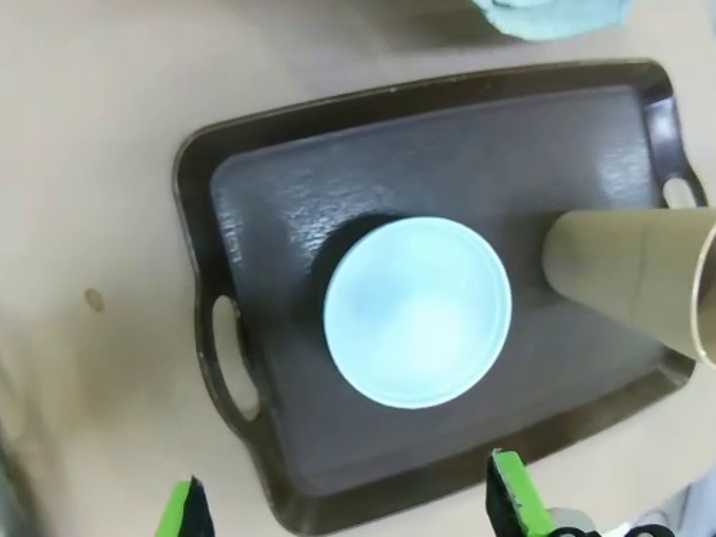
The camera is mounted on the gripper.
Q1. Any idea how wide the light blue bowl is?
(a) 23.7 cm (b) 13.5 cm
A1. (b)

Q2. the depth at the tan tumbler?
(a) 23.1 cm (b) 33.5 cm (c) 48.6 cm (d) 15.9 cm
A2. (a)

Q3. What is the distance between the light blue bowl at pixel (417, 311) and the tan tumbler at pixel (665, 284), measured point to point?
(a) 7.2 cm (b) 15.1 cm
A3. (b)

